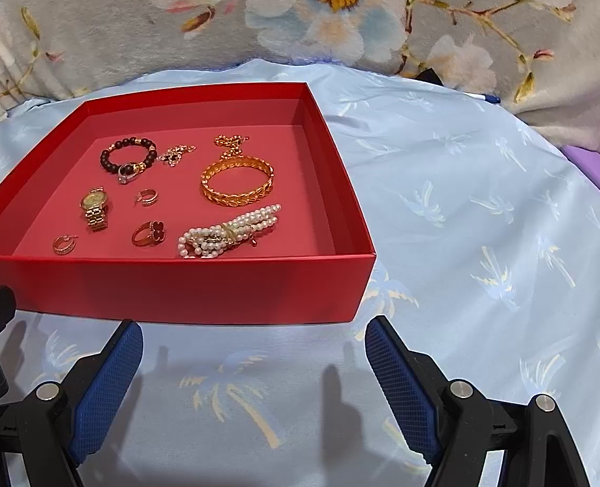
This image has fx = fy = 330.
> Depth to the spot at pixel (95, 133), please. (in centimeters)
30.0 centimeters
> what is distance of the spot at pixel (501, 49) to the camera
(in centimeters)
36.6 centimeters
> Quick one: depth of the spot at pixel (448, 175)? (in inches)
11.0 inches
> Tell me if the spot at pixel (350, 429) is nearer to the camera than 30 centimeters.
yes
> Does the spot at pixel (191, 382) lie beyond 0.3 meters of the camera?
no
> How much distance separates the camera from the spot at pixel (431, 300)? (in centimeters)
17.8 centimeters
